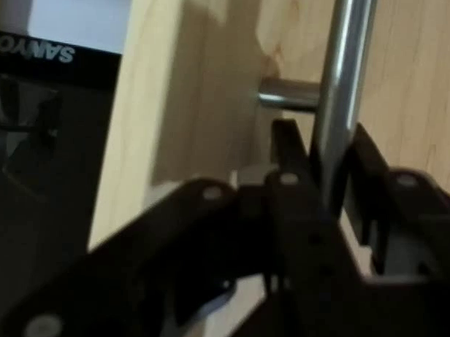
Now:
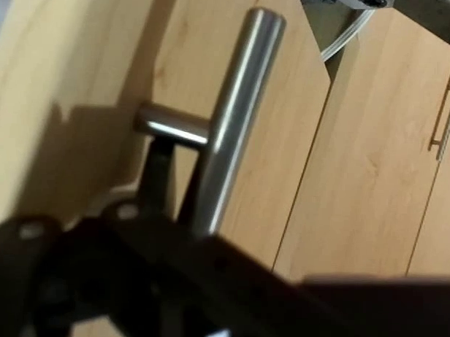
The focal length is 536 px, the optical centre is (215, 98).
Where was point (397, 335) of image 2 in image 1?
on the gripper
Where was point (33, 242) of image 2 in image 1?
on the gripper
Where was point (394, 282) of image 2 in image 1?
on the gripper
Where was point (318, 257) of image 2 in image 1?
out of view
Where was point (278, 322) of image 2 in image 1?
on the gripper
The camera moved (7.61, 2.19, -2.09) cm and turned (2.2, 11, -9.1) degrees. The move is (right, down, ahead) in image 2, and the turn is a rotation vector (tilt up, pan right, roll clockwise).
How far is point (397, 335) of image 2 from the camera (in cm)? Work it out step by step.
Same point in image 1: it moves with the camera, so can't triangulate
Estimated depth: about 8.4 cm
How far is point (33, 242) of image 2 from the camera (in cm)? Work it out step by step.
Same point in image 1: it moves with the camera, so can't triangulate
Estimated depth: about 10.3 cm
